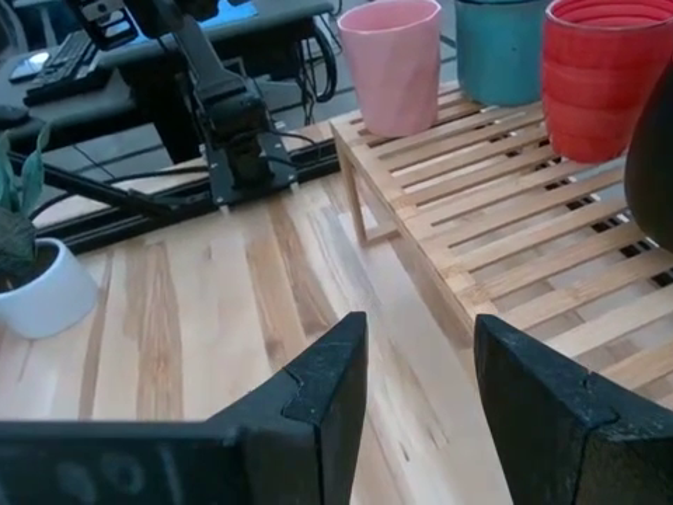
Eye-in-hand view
When the surface at (316, 126) and the surface at (153, 292) are compared by camera distance, the farther is the surface at (316, 126).
The distance between the lens and the surface at (513, 206) is 330mm.
From the lens, the surface at (288, 162) is about 735mm away.
The surface at (93, 195) appears at a camera distance of 668mm.
